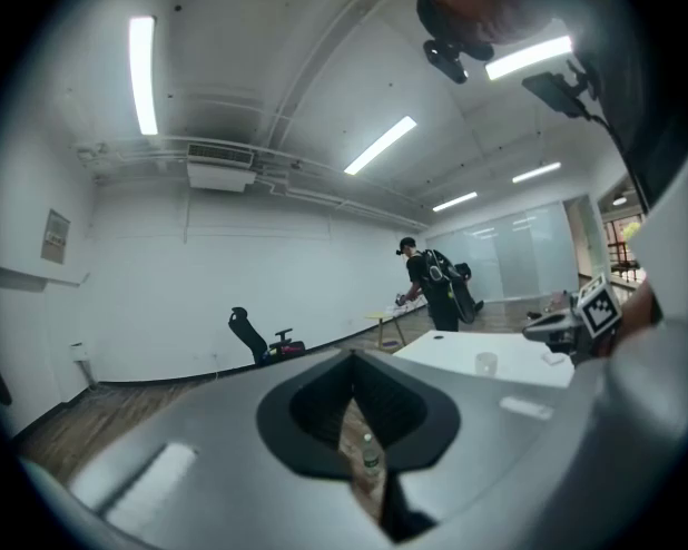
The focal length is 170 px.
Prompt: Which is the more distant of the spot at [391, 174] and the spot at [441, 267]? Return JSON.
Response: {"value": "spot at [391, 174]"}

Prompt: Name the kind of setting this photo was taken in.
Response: A mostly empty office-like room

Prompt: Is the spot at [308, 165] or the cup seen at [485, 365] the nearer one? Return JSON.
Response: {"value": "cup seen at [485, 365]"}

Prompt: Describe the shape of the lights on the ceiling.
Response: The ceiling lights are long, narrow rectangles.

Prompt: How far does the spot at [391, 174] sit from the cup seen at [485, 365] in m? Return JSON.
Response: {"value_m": 3.88}

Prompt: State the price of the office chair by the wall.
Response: The photo doesn't show what the chair costs, so I can't tell.

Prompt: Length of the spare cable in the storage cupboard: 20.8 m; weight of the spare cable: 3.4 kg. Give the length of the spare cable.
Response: 20.8 m

